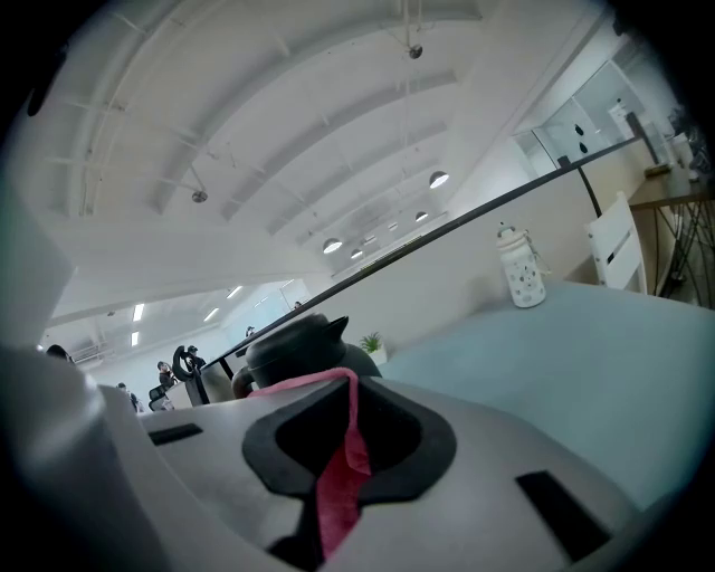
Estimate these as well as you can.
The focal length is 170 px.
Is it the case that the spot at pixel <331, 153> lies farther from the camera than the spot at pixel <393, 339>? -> Yes
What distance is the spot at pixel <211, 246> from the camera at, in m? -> 2.64 m
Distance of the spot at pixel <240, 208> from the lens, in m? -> 2.88 m
